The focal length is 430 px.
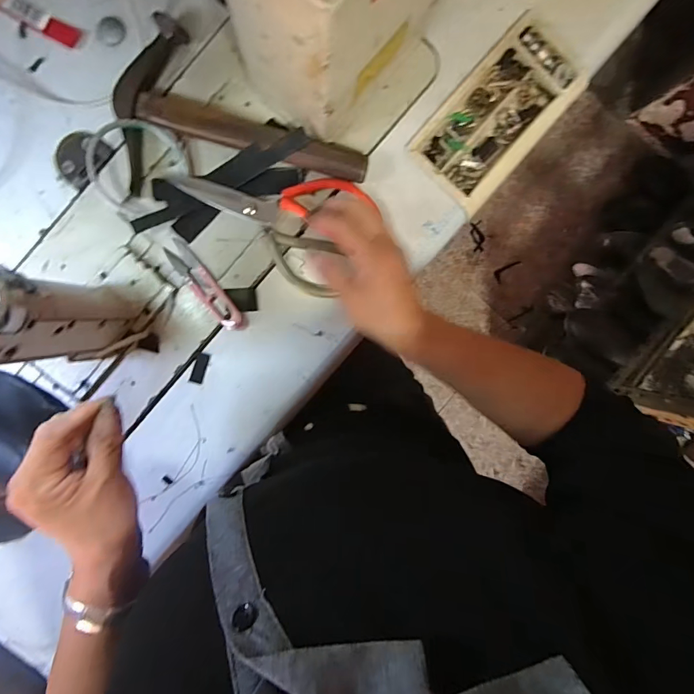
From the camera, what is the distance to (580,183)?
3.834ft

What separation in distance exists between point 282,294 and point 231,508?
0.215 meters

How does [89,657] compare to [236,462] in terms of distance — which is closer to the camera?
[89,657]

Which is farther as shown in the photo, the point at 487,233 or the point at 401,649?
the point at 487,233

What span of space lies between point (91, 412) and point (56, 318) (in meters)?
0.069

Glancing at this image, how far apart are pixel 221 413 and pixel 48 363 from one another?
170 millimetres

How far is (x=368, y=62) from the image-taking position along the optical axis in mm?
335

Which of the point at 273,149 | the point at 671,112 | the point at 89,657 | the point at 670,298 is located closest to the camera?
the point at 89,657

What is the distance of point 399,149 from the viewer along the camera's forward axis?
1.367 ft

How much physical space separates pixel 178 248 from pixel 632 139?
1344 mm

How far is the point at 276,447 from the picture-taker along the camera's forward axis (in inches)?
16.09

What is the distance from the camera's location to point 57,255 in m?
0.403

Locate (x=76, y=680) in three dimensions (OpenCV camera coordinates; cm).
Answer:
(-18.9, 23.3, 29.8)

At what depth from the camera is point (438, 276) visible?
1.201 metres

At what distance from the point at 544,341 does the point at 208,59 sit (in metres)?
1.065

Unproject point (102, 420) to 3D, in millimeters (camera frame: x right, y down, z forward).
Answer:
(-153, 46, 268)

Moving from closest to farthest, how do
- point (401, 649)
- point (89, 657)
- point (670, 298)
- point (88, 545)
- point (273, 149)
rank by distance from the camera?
point (401, 649) → point (88, 545) → point (89, 657) → point (273, 149) → point (670, 298)

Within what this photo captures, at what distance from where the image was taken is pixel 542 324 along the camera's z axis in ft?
3.857

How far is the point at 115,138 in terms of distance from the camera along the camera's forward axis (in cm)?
40.5

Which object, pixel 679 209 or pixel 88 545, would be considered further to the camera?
pixel 679 209

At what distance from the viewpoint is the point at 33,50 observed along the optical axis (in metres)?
0.395

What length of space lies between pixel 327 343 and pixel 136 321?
181 millimetres

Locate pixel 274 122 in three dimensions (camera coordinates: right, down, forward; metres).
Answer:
(-0.070, -0.217, 0.412)
